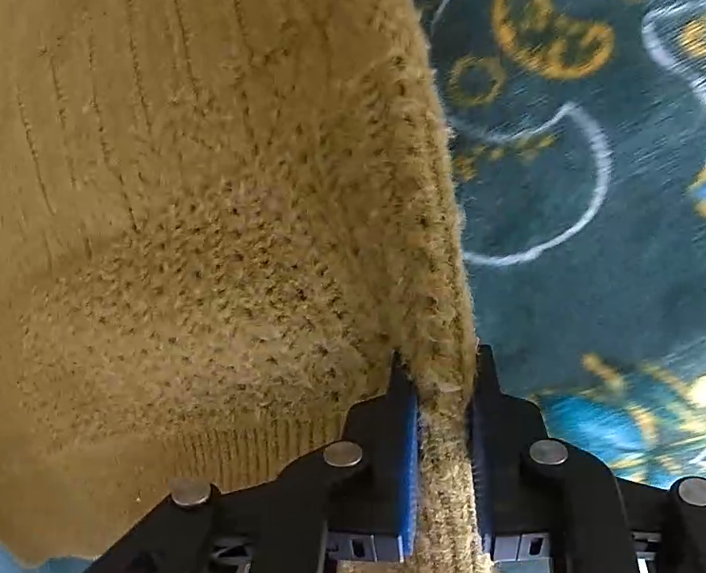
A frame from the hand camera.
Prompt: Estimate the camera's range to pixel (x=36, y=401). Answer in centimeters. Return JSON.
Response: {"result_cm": 18.9}

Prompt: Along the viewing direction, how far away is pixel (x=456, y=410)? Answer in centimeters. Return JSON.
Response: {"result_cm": 12.0}

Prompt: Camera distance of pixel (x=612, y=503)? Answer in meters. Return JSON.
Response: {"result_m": 0.066}

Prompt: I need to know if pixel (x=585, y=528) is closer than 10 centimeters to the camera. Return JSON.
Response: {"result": true}

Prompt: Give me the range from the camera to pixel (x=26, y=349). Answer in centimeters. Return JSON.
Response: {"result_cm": 18.2}

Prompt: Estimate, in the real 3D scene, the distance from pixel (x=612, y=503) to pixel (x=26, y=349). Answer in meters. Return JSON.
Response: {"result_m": 0.221}

